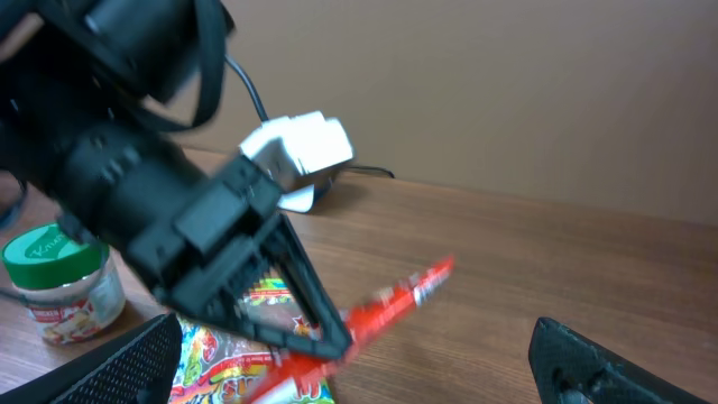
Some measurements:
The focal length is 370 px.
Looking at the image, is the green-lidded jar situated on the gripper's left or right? left
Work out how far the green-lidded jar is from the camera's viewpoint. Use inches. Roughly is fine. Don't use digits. eleven inches
